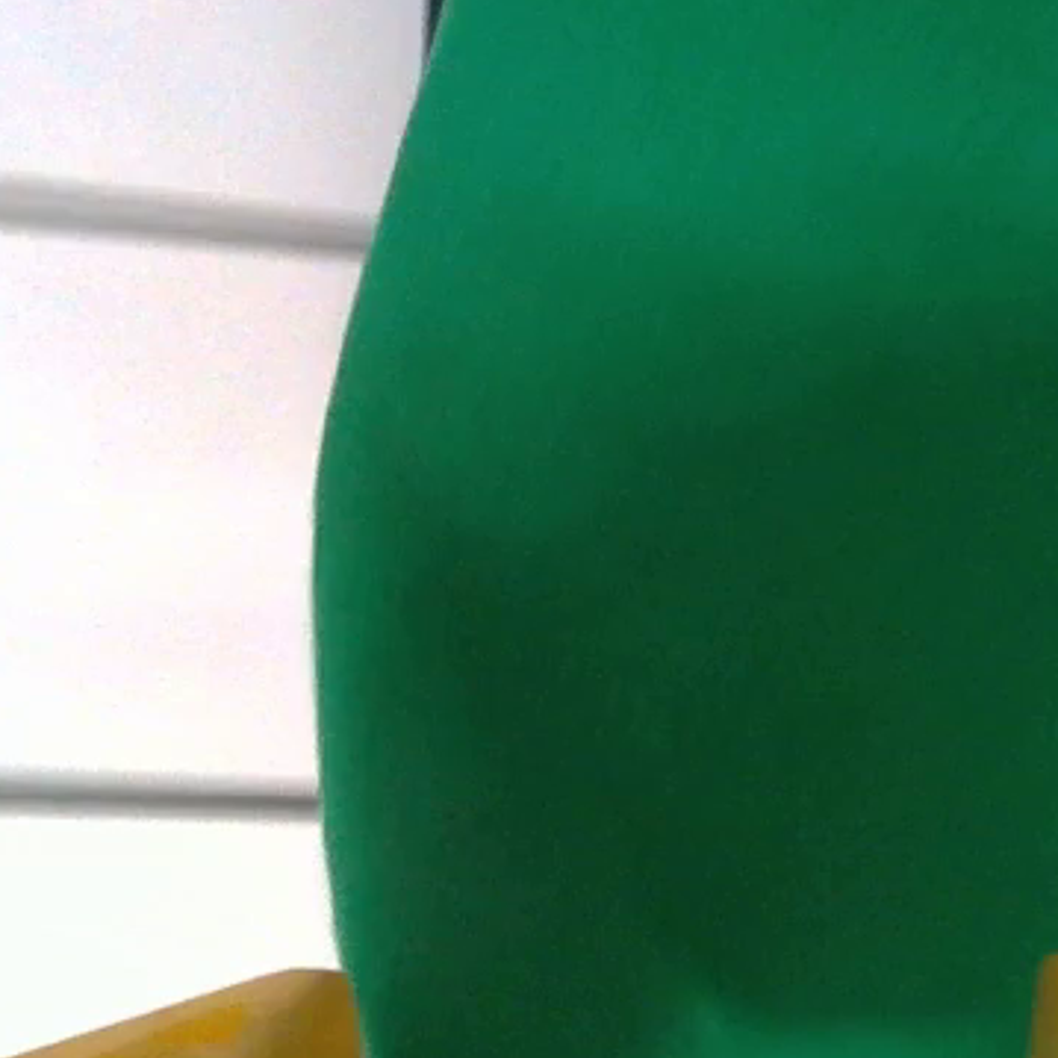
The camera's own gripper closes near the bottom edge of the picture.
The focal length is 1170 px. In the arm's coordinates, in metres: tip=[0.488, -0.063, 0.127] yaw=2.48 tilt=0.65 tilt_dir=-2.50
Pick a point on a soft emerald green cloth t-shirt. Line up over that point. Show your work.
Soft emerald green cloth t-shirt: pixel (962, 319)
Going straight down, the gripper lands at: (646, 982)
Offset right in the picture ≈ 0.035 m
Offset up in the picture ≈ 0.068 m
Picture right, in the arm's axes = (cos(yaw), sin(yaw)) = (cos(2.48), sin(2.48)) = (-0.789, 0.614)
Picture up, in the arm's axes = (-sin(yaw), cos(yaw)) = (-0.614, -0.789)
Move = offset right × picture right + offset up × picture up = 0.035 × (-0.789, 0.614) + 0.068 × (-0.614, -0.789) = (-0.069, -0.032) m
New position = tip + move = (0.488, -0.063) + (-0.069, -0.032) = (0.419, -0.095) m
Length of the move = √((-0.069)² + (-0.032)²) = 0.076 m
Lined up to begin with (within 0.02 m)? 0.076 ≥ 0.02, so no
